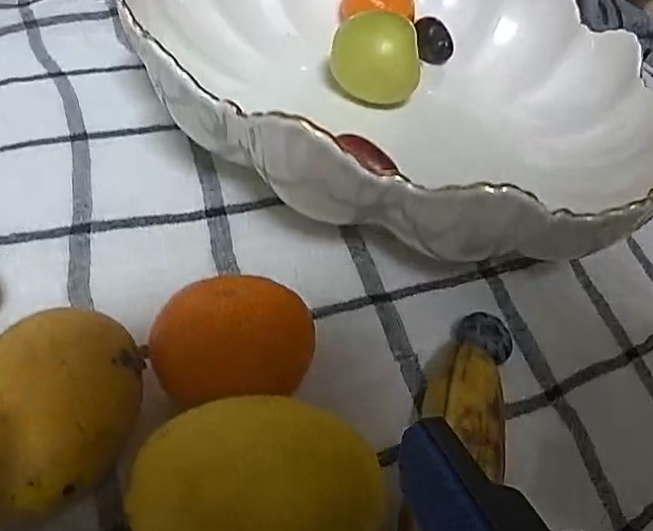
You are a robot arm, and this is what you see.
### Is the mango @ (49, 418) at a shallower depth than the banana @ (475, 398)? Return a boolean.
True

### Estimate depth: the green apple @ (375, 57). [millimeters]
283 mm

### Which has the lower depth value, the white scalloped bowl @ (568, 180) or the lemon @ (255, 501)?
The lemon

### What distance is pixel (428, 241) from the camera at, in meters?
0.211 m

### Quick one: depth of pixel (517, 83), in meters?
0.356 m

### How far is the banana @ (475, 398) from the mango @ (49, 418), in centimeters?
12.1 cm

